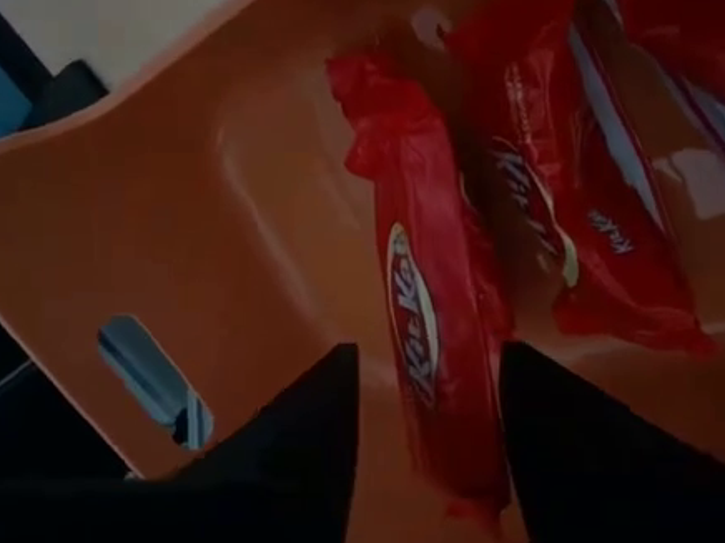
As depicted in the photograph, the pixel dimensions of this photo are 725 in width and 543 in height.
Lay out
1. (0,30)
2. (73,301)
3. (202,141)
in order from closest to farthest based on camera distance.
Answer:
(73,301) < (202,141) < (0,30)

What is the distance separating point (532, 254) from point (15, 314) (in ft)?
0.430

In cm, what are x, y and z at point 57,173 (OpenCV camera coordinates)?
(-7.2, -2.3, 12.8)

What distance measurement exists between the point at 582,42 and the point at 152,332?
0.438 feet

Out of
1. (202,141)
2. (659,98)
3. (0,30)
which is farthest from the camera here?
(0,30)

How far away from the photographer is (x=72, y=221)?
13.7cm

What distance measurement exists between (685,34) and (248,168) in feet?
0.401

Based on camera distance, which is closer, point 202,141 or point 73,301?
point 73,301

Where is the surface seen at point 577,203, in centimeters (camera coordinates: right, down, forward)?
(4.3, -1.4, 10.7)

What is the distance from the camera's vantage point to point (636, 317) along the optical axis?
0.392ft

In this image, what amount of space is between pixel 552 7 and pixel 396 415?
136 millimetres

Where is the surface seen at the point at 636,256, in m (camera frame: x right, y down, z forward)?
(0.059, -0.003, 0.114)

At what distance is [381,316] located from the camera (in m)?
0.185

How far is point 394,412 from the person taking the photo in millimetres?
189

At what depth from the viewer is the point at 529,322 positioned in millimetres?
156

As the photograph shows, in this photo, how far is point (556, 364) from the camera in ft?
0.291

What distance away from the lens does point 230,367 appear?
0.567ft

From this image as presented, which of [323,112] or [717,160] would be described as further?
[323,112]

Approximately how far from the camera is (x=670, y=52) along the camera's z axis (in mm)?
97

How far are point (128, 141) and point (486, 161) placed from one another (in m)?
0.092

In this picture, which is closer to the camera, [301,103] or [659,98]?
[659,98]

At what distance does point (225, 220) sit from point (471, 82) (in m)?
0.095

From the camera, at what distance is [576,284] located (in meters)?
0.118
